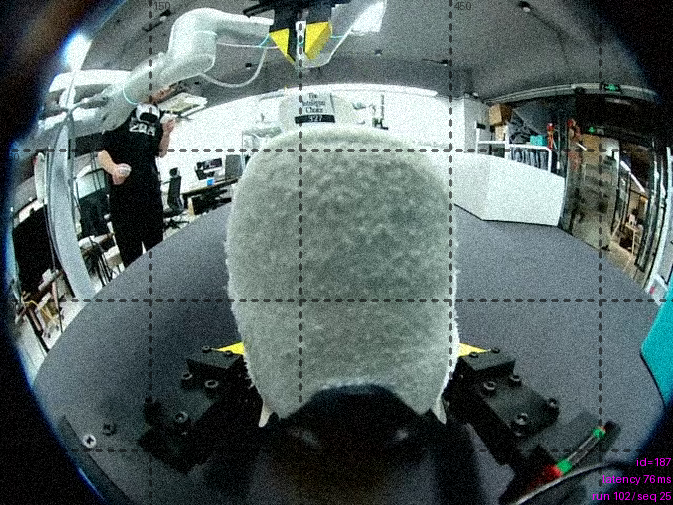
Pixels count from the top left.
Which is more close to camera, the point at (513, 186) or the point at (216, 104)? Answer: The point at (513, 186).
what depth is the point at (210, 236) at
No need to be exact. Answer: 0.3m.
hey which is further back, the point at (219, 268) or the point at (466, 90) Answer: The point at (466, 90).
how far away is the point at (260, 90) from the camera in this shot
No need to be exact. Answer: 3.4m.
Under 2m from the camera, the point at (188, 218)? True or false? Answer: False.
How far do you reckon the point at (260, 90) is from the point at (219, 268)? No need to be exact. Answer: 5.2m.
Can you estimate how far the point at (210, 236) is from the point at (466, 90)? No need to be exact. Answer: 5.6m.
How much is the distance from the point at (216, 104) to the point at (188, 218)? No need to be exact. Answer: 2.7m.
